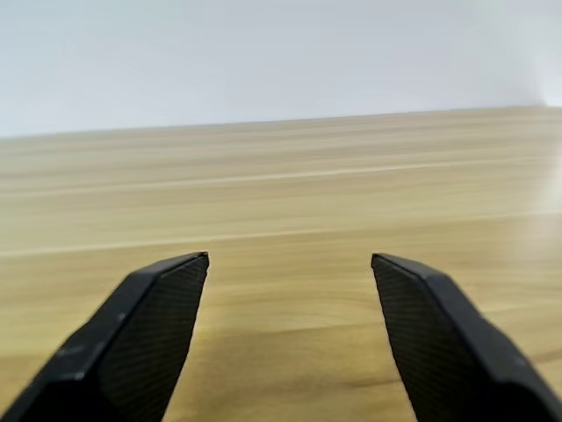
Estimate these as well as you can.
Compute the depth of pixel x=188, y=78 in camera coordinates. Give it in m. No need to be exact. about 0.42 meters
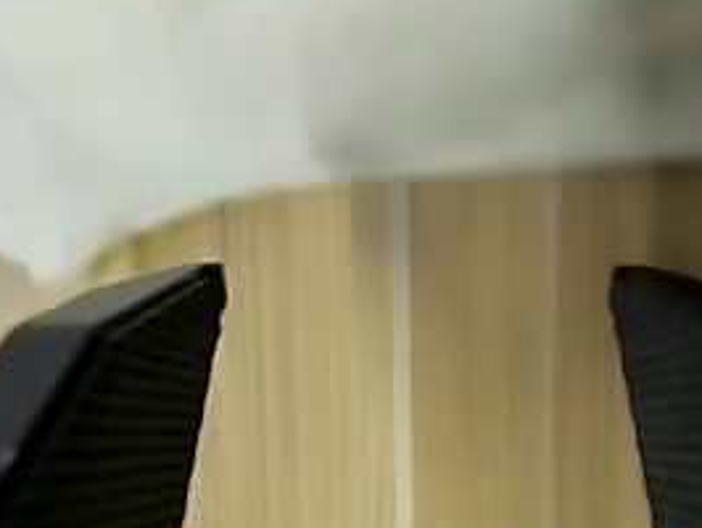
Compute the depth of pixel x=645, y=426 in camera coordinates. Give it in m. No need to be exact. about 0.08 meters
